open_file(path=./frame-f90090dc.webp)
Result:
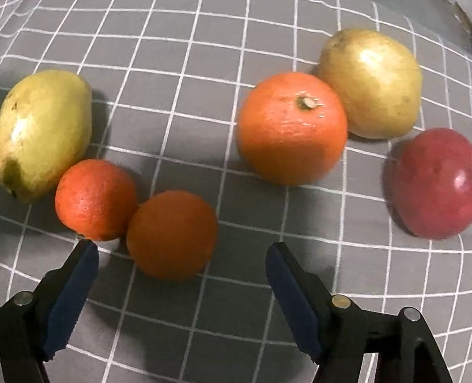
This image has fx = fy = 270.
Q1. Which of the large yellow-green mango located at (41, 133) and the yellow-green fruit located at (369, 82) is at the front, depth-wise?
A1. The large yellow-green mango.

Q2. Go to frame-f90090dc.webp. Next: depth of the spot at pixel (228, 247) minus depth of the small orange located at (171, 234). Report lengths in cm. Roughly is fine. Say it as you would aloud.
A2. Four centimetres.

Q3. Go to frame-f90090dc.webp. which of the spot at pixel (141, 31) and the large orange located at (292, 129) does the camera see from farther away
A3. The spot at pixel (141, 31).

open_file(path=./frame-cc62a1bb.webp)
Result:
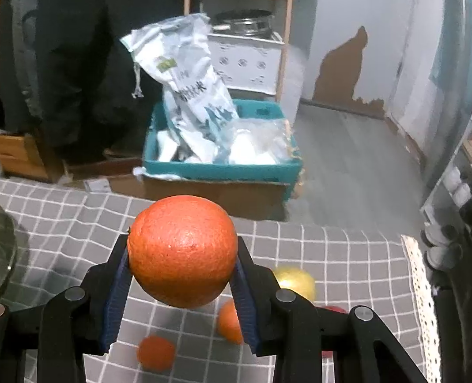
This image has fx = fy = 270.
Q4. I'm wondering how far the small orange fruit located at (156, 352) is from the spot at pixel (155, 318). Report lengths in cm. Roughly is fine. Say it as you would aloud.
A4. Seven centimetres.

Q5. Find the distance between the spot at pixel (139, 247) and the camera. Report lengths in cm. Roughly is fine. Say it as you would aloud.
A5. Nine centimetres.

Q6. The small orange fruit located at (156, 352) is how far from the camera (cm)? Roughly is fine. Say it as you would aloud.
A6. Twenty-five centimetres.

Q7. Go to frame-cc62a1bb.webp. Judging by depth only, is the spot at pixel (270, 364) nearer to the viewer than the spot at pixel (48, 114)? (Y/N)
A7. Y.

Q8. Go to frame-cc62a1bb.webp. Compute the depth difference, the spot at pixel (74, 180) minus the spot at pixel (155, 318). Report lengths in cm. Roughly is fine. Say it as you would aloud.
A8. Forty-seven centimetres.

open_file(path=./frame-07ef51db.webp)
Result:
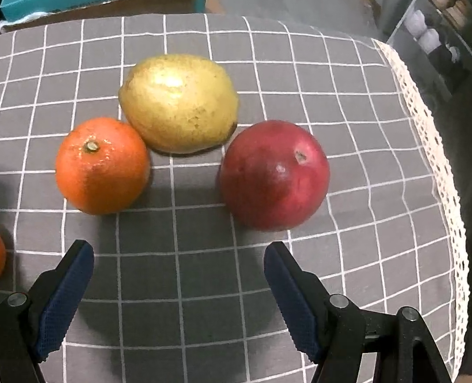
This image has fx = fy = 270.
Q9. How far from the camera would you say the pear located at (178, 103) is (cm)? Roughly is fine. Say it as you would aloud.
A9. Fifteen centimetres.

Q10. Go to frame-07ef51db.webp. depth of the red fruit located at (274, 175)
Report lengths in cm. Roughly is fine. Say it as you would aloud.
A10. Fifteen centimetres.

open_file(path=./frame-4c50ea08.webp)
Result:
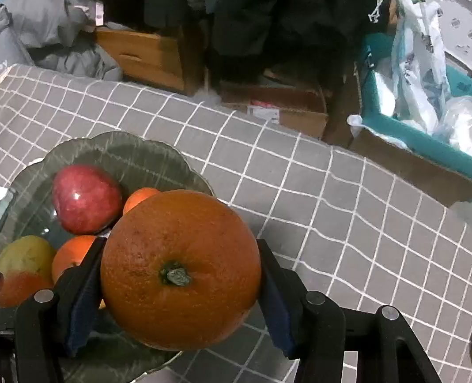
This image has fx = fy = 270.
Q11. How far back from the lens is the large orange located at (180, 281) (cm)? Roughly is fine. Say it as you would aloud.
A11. Eight centimetres.

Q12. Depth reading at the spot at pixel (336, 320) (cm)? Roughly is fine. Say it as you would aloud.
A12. Seven centimetres.

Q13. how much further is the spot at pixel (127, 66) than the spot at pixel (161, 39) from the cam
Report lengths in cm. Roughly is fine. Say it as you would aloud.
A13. Thirteen centimetres.

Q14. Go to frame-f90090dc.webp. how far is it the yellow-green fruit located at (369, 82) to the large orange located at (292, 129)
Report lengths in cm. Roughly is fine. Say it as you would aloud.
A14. Six centimetres.

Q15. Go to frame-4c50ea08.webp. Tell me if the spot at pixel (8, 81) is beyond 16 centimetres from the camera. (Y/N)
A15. Y.

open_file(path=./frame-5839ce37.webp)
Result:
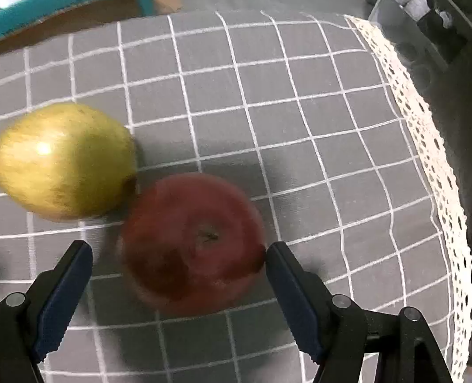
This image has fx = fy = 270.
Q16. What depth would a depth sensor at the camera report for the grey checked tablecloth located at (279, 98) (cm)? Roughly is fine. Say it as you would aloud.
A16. Nineteen centimetres.

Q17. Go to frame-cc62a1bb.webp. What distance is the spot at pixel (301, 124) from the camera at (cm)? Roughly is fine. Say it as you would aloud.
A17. One hundred forty-six centimetres.

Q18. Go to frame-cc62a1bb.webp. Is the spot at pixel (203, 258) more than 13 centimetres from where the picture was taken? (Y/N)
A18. N.

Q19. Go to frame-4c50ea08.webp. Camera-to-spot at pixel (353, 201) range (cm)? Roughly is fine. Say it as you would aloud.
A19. Twenty-five centimetres.

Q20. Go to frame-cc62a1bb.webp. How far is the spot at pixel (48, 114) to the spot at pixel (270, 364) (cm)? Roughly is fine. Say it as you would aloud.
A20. Sixty-nine centimetres.

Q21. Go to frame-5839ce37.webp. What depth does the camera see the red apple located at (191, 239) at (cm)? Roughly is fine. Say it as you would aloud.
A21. Ten centimetres.

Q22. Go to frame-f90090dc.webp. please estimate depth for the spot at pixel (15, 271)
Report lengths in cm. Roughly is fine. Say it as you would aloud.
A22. Thirteen centimetres.

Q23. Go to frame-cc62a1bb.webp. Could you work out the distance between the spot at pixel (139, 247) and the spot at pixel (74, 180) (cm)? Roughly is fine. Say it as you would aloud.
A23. Eighty-five centimetres.

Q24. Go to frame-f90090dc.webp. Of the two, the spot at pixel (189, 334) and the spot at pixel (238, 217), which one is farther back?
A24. The spot at pixel (238, 217).

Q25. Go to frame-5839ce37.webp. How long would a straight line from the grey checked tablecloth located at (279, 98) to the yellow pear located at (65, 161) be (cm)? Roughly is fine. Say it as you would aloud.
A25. Fifteen centimetres.

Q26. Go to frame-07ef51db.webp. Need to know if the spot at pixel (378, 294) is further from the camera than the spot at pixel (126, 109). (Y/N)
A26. Y.

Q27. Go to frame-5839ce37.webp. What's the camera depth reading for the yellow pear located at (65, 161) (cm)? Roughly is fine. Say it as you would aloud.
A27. Ten centimetres.

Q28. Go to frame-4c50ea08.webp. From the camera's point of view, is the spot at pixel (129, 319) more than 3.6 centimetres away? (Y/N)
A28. Y.

